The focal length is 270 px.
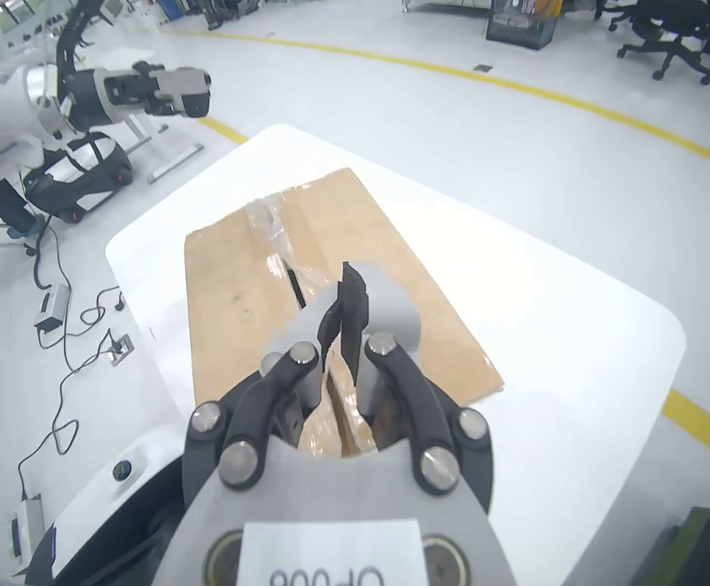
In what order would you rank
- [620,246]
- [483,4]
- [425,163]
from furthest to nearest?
1. [483,4]
2. [425,163]
3. [620,246]

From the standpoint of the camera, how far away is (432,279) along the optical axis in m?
0.25

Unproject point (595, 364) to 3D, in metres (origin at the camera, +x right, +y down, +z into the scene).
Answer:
(0.327, 0.103, 0.316)

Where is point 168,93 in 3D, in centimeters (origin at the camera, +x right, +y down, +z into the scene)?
(-17.2, -19.2, 25.5)

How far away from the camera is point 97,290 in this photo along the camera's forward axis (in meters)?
1.43

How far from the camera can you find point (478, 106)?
1648 mm

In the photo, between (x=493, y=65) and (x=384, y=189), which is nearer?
(x=384, y=189)

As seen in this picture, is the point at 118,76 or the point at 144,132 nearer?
the point at 118,76

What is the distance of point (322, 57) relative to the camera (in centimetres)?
242.5

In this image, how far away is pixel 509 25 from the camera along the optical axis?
6.306ft

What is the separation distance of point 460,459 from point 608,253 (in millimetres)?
1465

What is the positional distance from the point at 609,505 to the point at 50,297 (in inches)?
87.05

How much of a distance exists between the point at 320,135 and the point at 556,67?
1821mm

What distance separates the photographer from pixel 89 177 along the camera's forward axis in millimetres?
1686

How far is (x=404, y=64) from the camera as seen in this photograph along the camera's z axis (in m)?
2.10

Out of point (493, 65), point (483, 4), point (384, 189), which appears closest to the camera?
point (384, 189)

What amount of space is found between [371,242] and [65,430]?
5.133 feet

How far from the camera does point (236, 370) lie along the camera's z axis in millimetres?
241

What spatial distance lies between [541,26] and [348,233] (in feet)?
9.45

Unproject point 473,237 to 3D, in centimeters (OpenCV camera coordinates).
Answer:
(22.8, -8.1, 45.1)

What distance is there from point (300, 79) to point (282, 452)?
2.92 meters

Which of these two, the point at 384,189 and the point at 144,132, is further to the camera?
the point at 144,132

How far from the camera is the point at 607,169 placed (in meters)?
1.22
